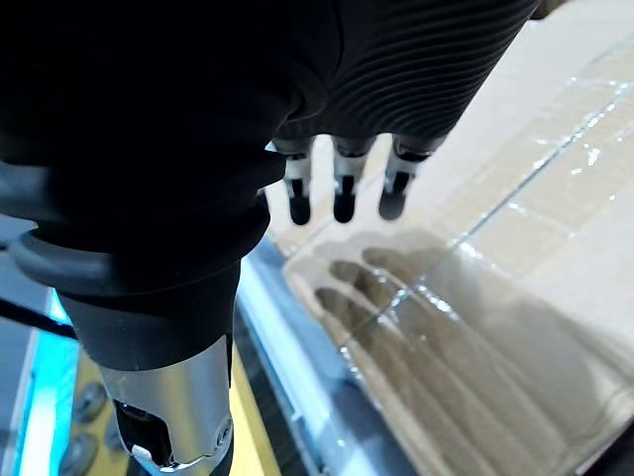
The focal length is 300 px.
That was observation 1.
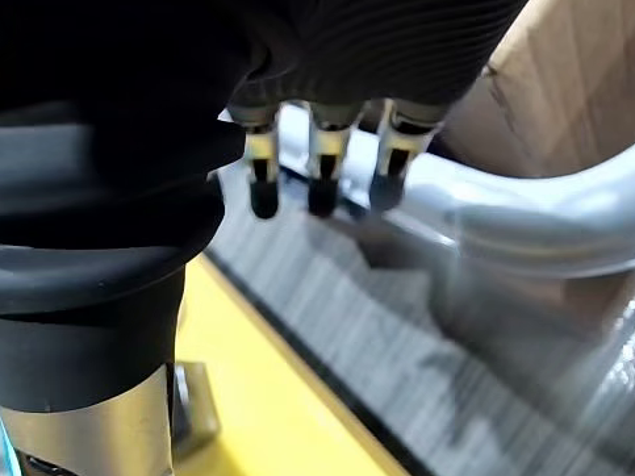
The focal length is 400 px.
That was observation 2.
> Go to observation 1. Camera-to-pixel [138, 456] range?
73 millimeters
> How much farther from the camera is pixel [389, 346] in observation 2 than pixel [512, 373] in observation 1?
477 millimeters
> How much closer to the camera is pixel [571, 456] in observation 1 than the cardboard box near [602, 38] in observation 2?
63 millimeters
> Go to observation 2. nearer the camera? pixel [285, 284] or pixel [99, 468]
pixel [99, 468]
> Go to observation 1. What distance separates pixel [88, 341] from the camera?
63 millimeters
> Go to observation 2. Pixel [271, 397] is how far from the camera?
486 millimeters
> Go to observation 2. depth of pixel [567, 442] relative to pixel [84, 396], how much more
428 millimeters
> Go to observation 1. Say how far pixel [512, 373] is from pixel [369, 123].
142 millimeters
